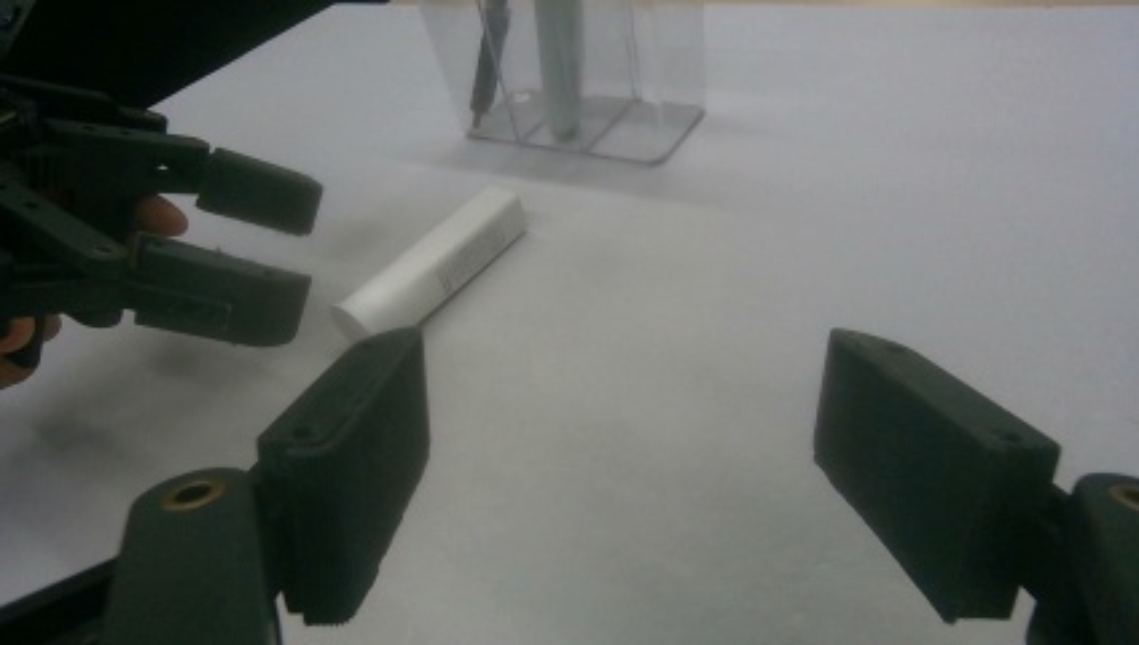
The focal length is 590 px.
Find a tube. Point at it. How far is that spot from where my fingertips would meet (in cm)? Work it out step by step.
Where the fingertips would meet: pixel (614, 356), depth ≈ 11.2 cm
Tube: pixel (436, 262), depth ≈ 22.7 cm
Forward = object depth - fingertip depth = 22.7 - 11.2 = 11.5 cm
Right of the fingertips ≈ -6.0 cm
Down from the fingertips ≈ -3.0 cm
Distance = √(forward² + right² + down²) = √(11.5² + (-6.0)² + (-3.0)²) = 13.3 cm
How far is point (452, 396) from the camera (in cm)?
20.5
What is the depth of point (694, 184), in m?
0.264
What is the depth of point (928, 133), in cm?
25.8
